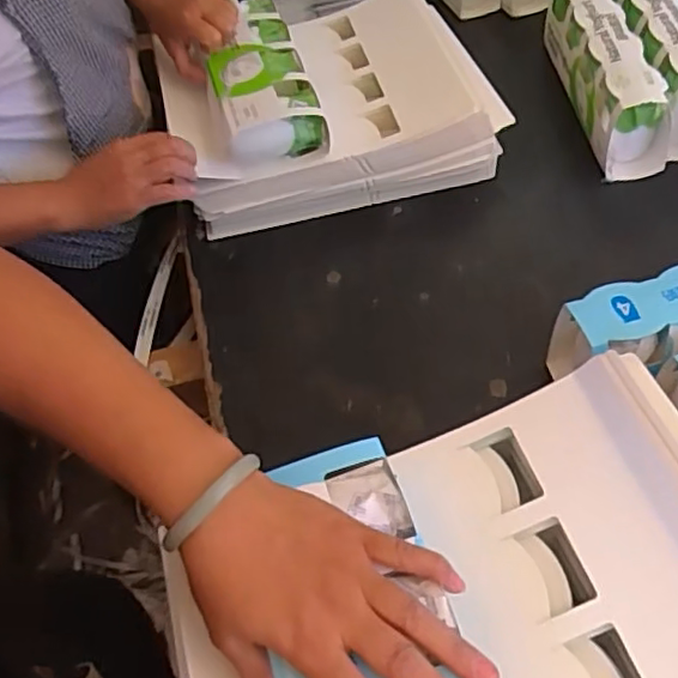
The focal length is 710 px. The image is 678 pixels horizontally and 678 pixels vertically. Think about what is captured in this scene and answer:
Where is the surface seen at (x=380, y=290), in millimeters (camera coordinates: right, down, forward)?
(41, -48, 686)

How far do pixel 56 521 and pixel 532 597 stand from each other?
1.231 meters

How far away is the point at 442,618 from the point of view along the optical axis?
37.0 cm

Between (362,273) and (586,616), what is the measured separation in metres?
0.391

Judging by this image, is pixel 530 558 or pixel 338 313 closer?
pixel 530 558

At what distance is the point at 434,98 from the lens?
2.358 ft

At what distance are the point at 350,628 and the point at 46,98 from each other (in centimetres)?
54.2

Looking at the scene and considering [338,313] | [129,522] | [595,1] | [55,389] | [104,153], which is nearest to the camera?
[55,389]

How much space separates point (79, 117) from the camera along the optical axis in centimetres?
67.7

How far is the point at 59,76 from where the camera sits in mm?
643

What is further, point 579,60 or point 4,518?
point 4,518

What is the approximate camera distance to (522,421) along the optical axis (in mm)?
468

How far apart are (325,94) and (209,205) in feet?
0.633

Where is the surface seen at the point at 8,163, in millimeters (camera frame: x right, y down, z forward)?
(-309, -166, 670)

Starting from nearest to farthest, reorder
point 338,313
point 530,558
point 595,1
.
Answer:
point 530,558 < point 338,313 < point 595,1

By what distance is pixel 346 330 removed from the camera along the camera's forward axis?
0.662m

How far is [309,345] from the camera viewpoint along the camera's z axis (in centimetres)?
65.4

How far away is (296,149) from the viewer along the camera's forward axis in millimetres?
700

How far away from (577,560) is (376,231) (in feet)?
1.349

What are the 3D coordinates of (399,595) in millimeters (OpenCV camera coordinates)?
(31, 129, 363)

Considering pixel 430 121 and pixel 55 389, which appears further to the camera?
pixel 430 121

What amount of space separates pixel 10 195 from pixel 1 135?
0.279 ft

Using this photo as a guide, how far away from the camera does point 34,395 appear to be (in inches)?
15.02
